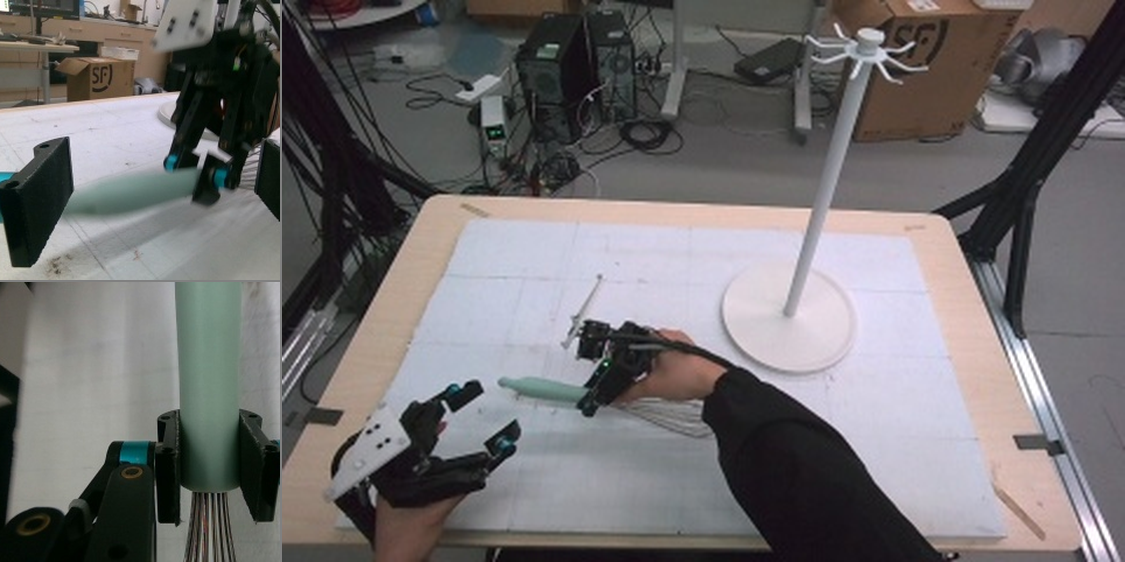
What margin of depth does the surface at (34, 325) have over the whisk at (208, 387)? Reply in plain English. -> It's 0.133 metres farther away.
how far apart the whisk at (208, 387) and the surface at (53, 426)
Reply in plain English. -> ~0.134 metres
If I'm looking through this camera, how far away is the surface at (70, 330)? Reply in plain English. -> Estimated at 0.196 metres.
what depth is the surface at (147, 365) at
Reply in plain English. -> Roughly 0.164 metres from the viewpoint.
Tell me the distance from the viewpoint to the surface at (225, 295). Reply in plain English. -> Depth: 0.078 metres.
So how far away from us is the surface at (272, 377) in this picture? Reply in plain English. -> The surface at (272, 377) sits about 0.130 metres away.
